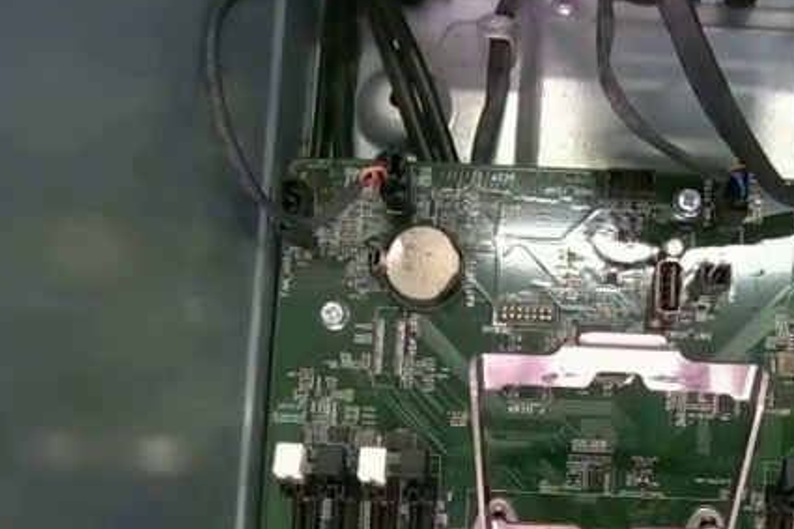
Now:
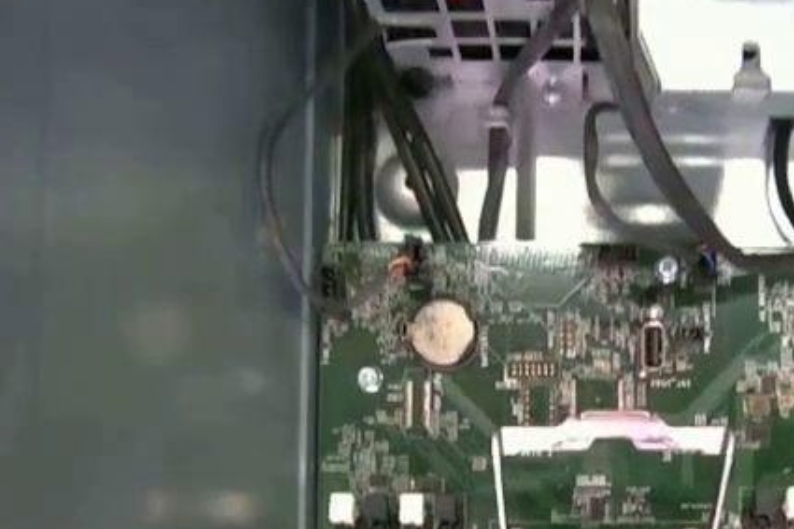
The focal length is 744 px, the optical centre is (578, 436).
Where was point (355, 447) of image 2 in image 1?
[314, 395]
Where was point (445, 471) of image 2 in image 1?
[418, 427]
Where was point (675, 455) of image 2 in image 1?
[690, 416]
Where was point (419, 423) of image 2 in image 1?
[390, 370]
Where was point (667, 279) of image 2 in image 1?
[689, 214]
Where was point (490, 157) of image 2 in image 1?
[489, 74]
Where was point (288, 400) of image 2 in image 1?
[233, 330]
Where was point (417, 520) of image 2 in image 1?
[379, 479]
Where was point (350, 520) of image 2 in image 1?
[298, 476]
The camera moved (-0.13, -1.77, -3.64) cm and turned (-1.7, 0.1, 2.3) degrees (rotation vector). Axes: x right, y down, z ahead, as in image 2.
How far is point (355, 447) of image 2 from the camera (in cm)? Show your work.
Same point in image 1: (314, 395)
Lens distortion: small
With the camera's turn undone = (314, 395) rotated by (1.7, -0.1, -2.3) degrees = (310, 383)
Parallax in y = 383 - 447 = -64 px
Pixels from centre = 383 - 436 = -53 px
Depth = (focal length * move down - pixels from centre * move ahead) / parallax = (744 * (-1.77) - (-53) * (-3.64)) / (-64) = (-1316.88 - 192.92) / (-64) = -1509.8 / (-64) = 23.6 cm
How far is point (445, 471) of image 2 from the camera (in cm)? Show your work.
Same point in image 1: (418, 427)
Lens distortion: small
With the camera's turn undone = (418, 427) rotated by (1.7, -0.1, -2.3) degrees = (416, 411)
Parallax in y = 411 - 471 = -60 px
Pixels from centre = 411 - 436 = -25 px
Depth = (focal length * move down - pixels from centre * move ahead) / parallax = (744 * (-1.77) - (-25) * (-3.64)) / (-60) = (-1316.88 - 91) / (-60) = -1407.88 / (-60) = 23.5 cm
